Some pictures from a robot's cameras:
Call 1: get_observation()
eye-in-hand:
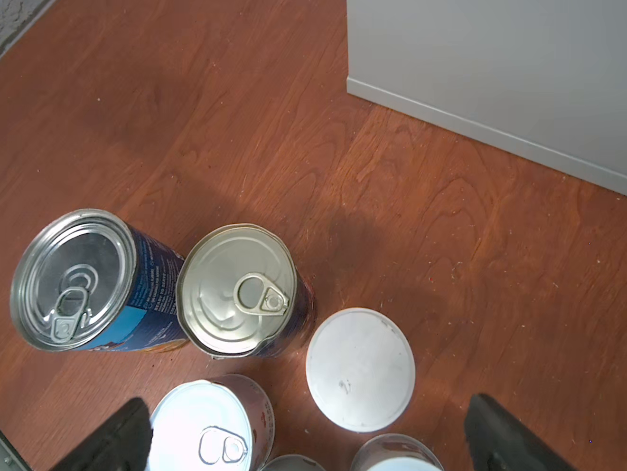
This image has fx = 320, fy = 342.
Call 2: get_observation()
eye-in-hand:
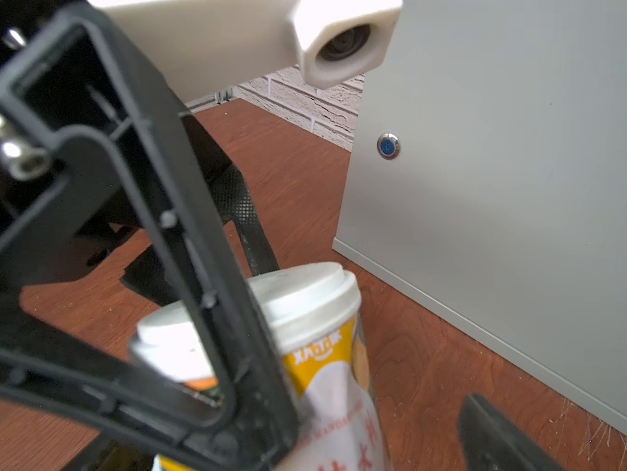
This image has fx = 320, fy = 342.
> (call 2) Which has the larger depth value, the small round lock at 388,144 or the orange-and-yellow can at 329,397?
The small round lock.
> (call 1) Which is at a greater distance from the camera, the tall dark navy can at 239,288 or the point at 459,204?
The point at 459,204.
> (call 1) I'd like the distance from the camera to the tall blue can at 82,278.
20.2 cm.
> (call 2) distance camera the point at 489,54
24.9 cm.
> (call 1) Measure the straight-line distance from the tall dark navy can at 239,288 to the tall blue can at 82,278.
10.5 cm.
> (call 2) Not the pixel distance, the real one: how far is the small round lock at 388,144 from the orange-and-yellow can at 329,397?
30.1 cm.
